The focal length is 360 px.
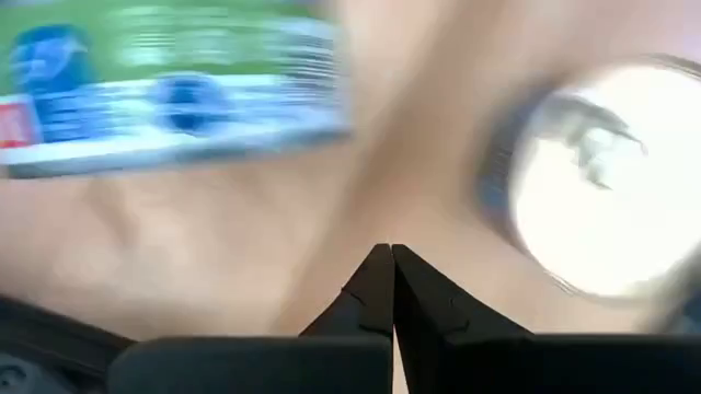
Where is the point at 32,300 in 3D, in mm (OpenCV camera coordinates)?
(-143, 44, 156)

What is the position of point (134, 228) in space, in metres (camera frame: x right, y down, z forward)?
(-0.095, 0.012, 0.152)

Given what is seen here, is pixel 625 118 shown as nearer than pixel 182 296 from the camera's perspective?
Yes

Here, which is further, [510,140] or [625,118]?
[510,140]

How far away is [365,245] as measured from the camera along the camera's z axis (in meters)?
0.163

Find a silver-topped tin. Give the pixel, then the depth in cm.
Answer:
(608,180), 12.0 cm

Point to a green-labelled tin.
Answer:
[164, 89]

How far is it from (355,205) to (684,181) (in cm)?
11.8

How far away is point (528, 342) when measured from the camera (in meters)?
0.035

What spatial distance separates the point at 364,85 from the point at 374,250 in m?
0.074

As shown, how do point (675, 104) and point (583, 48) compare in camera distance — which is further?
point (583, 48)

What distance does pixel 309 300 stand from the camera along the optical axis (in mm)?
168

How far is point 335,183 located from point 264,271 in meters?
0.053

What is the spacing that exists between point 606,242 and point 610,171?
26 millimetres

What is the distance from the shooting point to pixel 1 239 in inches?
5.84

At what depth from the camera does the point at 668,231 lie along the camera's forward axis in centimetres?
12.4

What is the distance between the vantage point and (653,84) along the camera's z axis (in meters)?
0.113

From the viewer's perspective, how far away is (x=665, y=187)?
0.120 meters

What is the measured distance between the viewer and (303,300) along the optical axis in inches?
6.62
